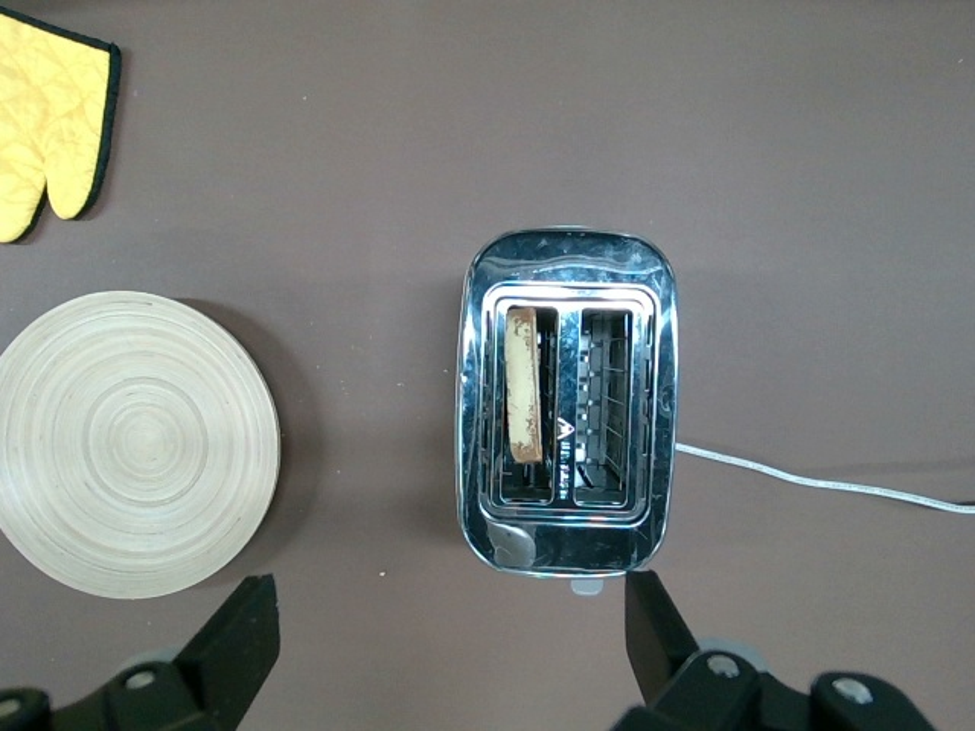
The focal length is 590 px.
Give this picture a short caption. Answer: Robot grippers near a toaster
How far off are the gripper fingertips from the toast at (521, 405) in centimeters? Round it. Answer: 24 cm
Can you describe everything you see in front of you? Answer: A shiny chrome two-slot toaster sits on a plain brownish-grey surface, with a slice of bread in its left slot and a pale cord running off to the right. To the left are a round, cream-coloured plate or mat with concentric rings and part of a yellow oven mitt with dark trim. Two black gripper parts reach in from the bottom edge.
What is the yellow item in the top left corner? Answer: An oven mitt
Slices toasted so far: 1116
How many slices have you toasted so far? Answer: 1116 slices
